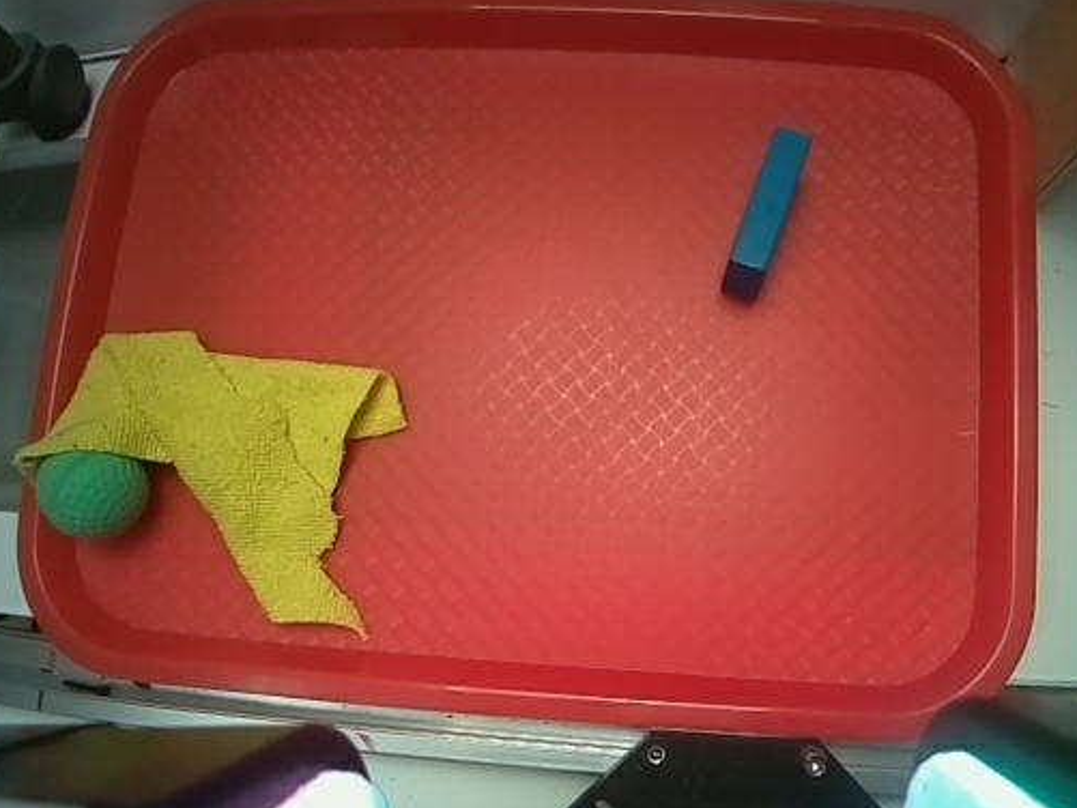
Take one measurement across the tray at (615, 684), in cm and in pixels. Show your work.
Real span ≈ 41.7 cm
Opposite edges: (50, 324), (1035, 384)
Span in pixels = √((1035 − 50)² + (384 − 324)²) = 987 px
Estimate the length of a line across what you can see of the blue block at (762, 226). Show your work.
Real span ≈ 7.3 cm
Opposite edges: (736, 300), (796, 132)
Span in pixels = √((796 − 736)² + (300 − 132)²) = 178 px
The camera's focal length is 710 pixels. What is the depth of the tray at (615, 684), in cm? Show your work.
Depth = focal length × real span / span in pixels = 710 × 41.7 / 987 = 30.0 cm
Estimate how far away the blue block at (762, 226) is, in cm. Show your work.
Depth = focal length × real span / span in pixels = 710 × 7.3 / 178 = 29.1 cm
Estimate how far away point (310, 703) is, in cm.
28.8
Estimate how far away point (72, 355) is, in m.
0.29
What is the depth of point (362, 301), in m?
0.30
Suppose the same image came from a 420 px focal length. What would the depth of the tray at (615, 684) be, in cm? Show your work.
Depth = focal length × real span / span in pixels = 420 × 41.7 / 987 = 17.7 cm
